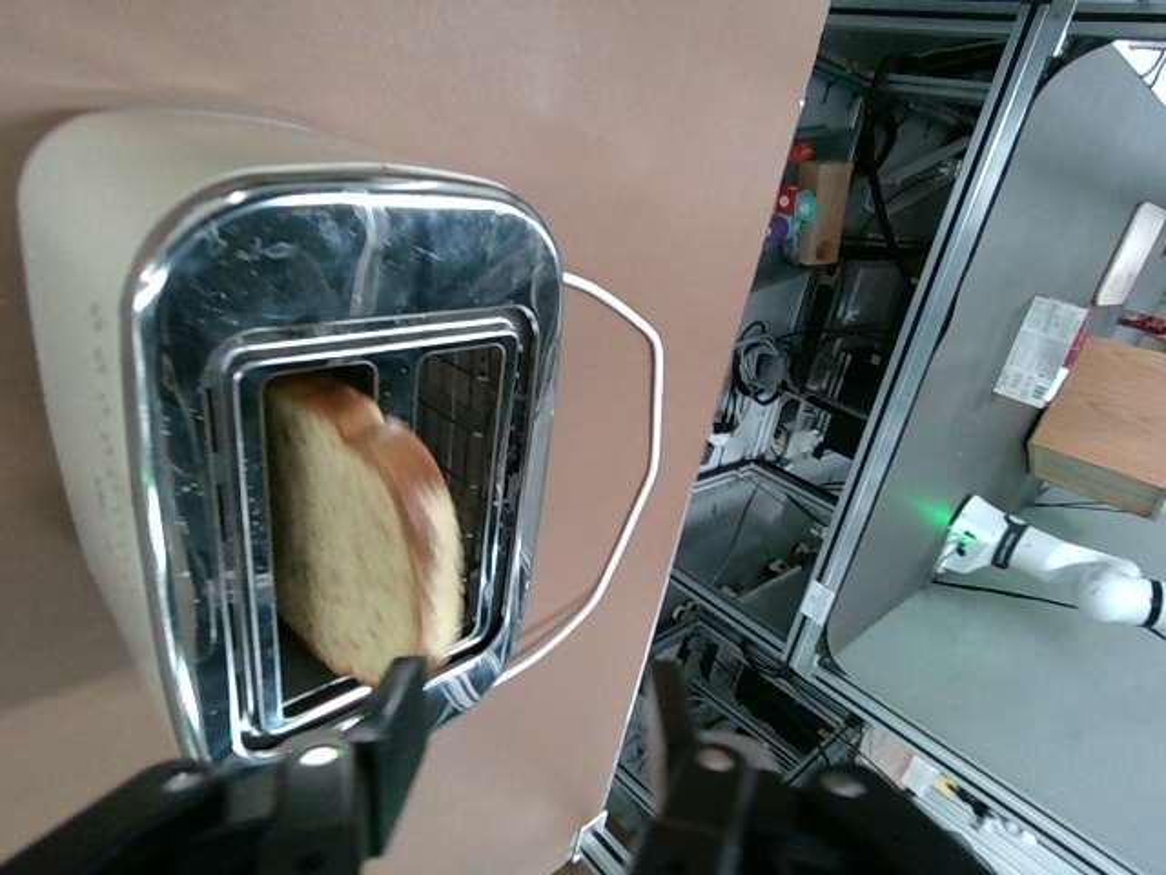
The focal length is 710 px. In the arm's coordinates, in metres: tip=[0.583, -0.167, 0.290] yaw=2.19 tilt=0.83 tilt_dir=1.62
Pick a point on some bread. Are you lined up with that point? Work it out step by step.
Bread: pixel (367, 538)
Where the gripper would land, going straight down: (414, 581)
Offset right in the picture: about -0.003 m
Offset up in the picture: about 0.005 m
Picture right, in the arm's axes = (cos(yaw), sin(yaw)) = (cos(2.19), sin(2.19)) = (-0.580, 0.814)
Picture up, in the arm's axes = (-sin(yaw), cos(yaw)) = (-0.814, -0.580)
Move = offset right * picture right + offset up * picture up = -0.003 * (-0.580, 0.814) + 0.005 * (-0.814, -0.580) = (-0.002, -0.005) m
Target = tip + move = (0.583, -0.167) + (-0.002, -0.005) = (0.581, -0.172) m
Length of the move = sqrt((-0.002)^2 + (-0.005)^2) = 0.005 m
Lined up (within 0.02 m)? 0.005 < 0.02, so yes
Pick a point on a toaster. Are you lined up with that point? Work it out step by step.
Toaster: pixel (212, 254)
Where the gripper would land, going straight down: (414, 581)
Offset right in the picture: about -0.015 m
Offset up in the picture: about 0.084 m
Picture right, in the arm's axes = (cos(yaw), sin(yaw)) = (cos(2.19), sin(2.19)) = (-0.580, 0.814)
Picture up, in the arm's axes = (-sin(yaw), cos(yaw)) = (-0.814, -0.580)
Move = offset right * picture right + offset up * picture up = -0.015 * (-0.580, 0.814) + 0.084 * (-0.814, -0.580) = (-0.060, -0.061) m
Target = tip + move = (0.583, -0.167) + (-0.060, -0.061) = (0.523, -0.228) m
Length of the move = sqrt((-0.060)^2 + (-0.061)^2) = 0.086 m
Lined up (within 0.02 m)? 0.086 >= 0.02, so no
